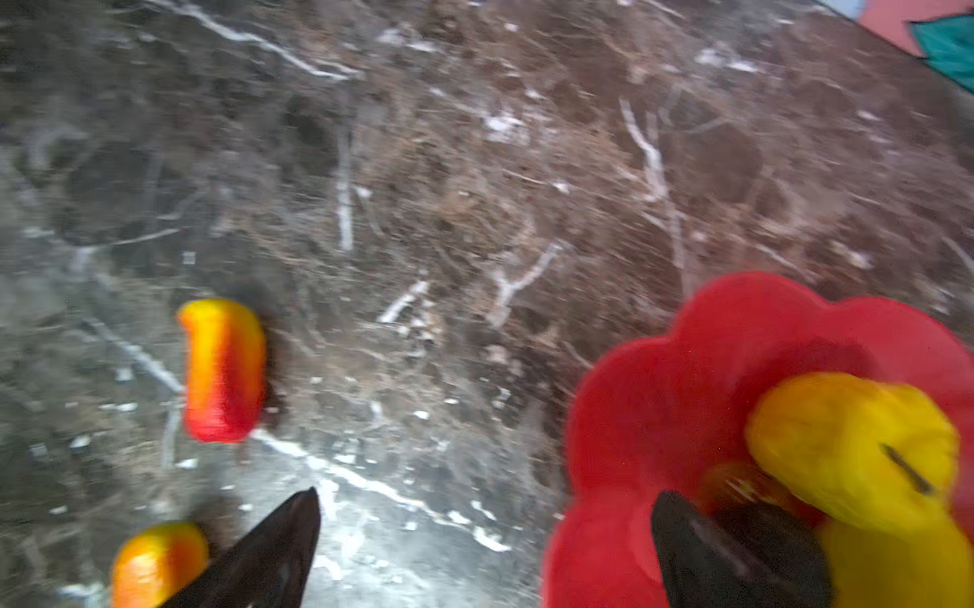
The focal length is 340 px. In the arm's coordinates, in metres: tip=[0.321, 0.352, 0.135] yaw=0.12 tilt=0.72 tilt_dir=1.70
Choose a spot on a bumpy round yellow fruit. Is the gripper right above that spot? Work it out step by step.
Bumpy round yellow fruit: at (857, 442)
Going straight down, the gripper lands at: (482, 451)
Offset right in the picture ≈ 0.168 m
Offset up in the picture ≈ 0.009 m
Picture right, in the arm's axes = (cos(yaw), sin(yaw)) = (cos(0.12), sin(0.12)) = (0.993, 0.120)
Picture up, in the arm's axes = (-sin(yaw), cos(yaw)) = (-0.120, 0.993)
Move = offset right * picture right + offset up * picture up = 0.168 * (0.993, 0.120) + 0.009 * (-0.120, 0.993) = (0.166, 0.029) m
Target = tip + move = (0.321, 0.352) + (0.166, 0.029) = (0.487, 0.381) m
Distance to move = sqrt(0.166^2 + 0.029^2) = 0.169 m
Lined up (within 0.02 m)? 0.169 >= 0.02, so no
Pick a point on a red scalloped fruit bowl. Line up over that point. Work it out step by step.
Red scalloped fruit bowl: at (667, 395)
Going straight down, the gripper lands at: (482, 451)
Offset right in the picture ≈ 0.111 m
Offset up in the picture ≈ 0.029 m
Picture right, in the arm's axes = (cos(yaw), sin(yaw)) = (cos(0.12), sin(0.12)) = (0.993, 0.120)
Picture up, in the arm's axes = (-sin(yaw), cos(yaw)) = (-0.120, 0.993)
Move = offset right * picture right + offset up * picture up = 0.111 * (0.993, 0.120) + 0.029 * (-0.120, 0.993) = (0.107, 0.042) m
Target = tip + move = (0.321, 0.352) + (0.107, 0.042) = (0.428, 0.394) m
Distance to move = sqrt(0.107^2 + 0.042^2) = 0.115 m
Already lined up (within 0.02 m)? 0.115 >= 0.02, so no
